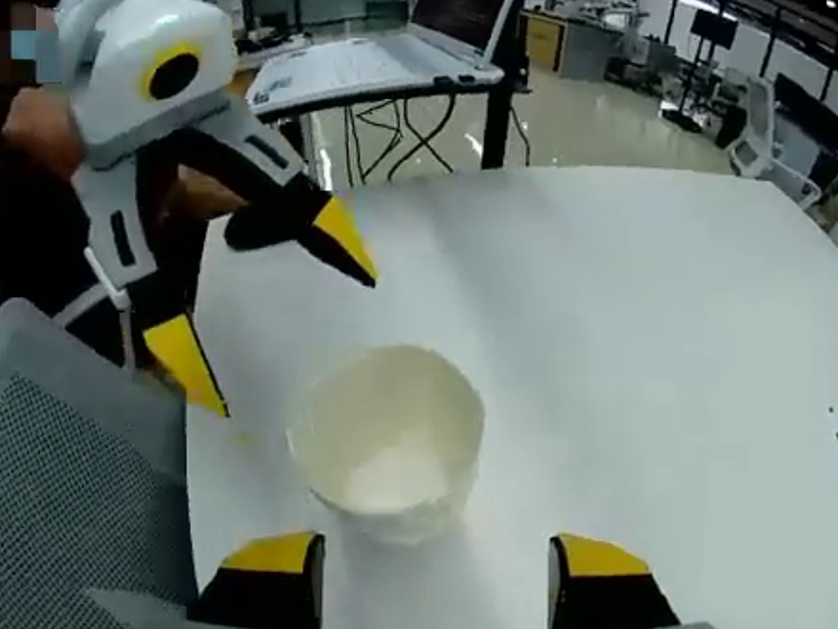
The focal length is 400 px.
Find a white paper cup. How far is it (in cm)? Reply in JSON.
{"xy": [385, 435], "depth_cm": 16.0}
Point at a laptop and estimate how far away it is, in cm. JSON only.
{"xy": [458, 16], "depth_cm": 35.0}
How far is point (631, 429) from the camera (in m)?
0.27
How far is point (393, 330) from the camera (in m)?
0.32
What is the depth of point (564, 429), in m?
0.27
